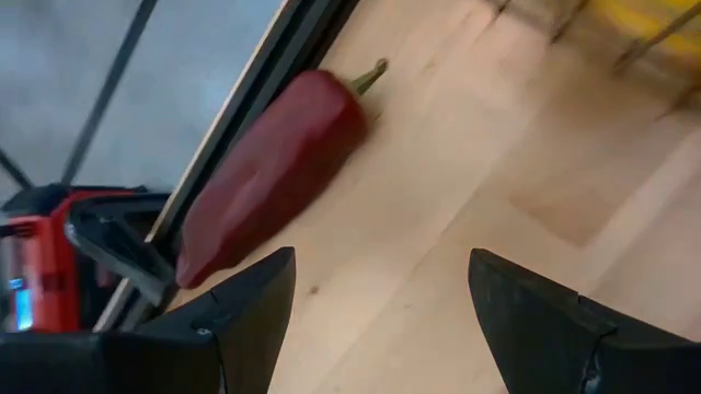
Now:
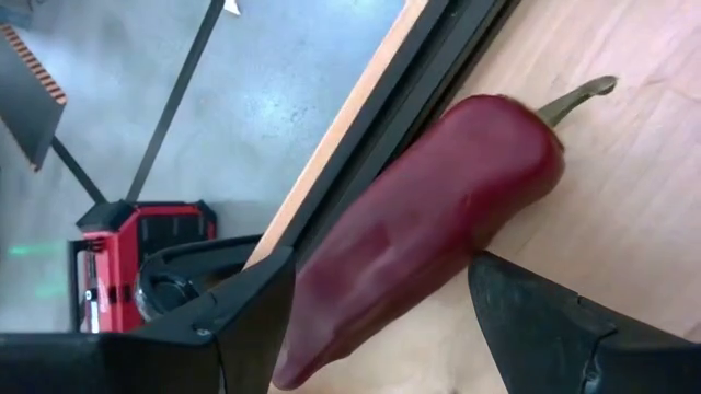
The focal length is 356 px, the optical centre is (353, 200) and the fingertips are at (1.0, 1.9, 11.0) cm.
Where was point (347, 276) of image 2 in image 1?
[228, 196]
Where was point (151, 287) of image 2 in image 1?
[81, 222]
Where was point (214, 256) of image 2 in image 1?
[135, 205]
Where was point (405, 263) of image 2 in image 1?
[266, 187]
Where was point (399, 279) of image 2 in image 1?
[261, 197]
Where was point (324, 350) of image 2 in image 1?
[214, 259]
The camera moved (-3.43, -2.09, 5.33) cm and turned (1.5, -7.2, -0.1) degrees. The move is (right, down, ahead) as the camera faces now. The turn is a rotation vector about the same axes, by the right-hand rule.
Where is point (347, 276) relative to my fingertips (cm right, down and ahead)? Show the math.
Same point in image 1: (228, 196)
Lens distortion: small
Without the rotation = (228, 196) rotated by (-1.5, 7.2, 0.1) degrees = (276, 205)
Disparity in x = 276 - 347 = -71 px
Pixels from centre = 276 - 353 = -77 px
Depth = (focal length * move right - pixels from centre * move ahead) / disparity = (356 * (-3.43) - (-77) * 5.33) / (-71) = (-1221.08 - (-410.41)) / (-71) = -810.67 / (-71) = 11.4 cm
Right of the camera = (x - centre x) * depth / focal length = (347 - 353) * 11.4 / 356 = -0.2 cm
Down from the camera = (y - centre y) * depth / focal length = (276 - 200) * 11.4 / 356 = 2.4 cm
Offset = (right, down, depth) - fingertips = (-0.2, 2.4, 11.4) - (1.0, 1.9, 11.0) = (-1.2, 0.5, 0.4) cm
Would the fingertips close on that exact spot? yes
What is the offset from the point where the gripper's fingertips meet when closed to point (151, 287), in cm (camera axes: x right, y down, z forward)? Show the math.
Same point in image 1: (81, 222)
Lens distortion: small
Without the rotation = (81, 222) rotated by (-1.5, 7.2, 0.1) degrees = (146, 229)
Disparity in y = 229 - 287 = -58 px
Pixels from centre = 229 - 200 = 29 px
Depth = (focal length * move down - pixels from centre * move ahead) / disparity = (356 * (-2.09) - 29 * 5.33) / (-58) = (-744.04 - 154.57) / (-58) = -898.61 / (-58) = 15.5 cm
Right of the camera = (x - centre x) * depth / focal length = (151 - 353) * 15.5 / 356 = -8.8 cm
Down from the camera = (y - centre y) * depth / focal length = (287 - 200) * 15.5 / 356 = 3.8 cm
Offset = (right, down, depth) - fingertips = (-8.8, 3.8, 15.5) - (1.0, 1.9, 11.0) = (-9.8, 1.9, 4.5) cm
Would the fingertips close on that exact spot? no
